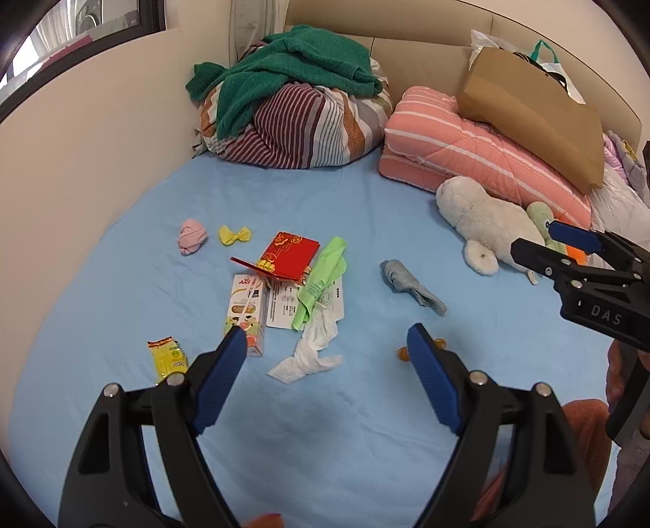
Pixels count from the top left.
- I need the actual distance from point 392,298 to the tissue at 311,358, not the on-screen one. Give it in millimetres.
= 164
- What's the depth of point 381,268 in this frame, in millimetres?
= 423
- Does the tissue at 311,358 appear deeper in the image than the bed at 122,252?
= Nope
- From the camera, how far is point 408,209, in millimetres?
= 526
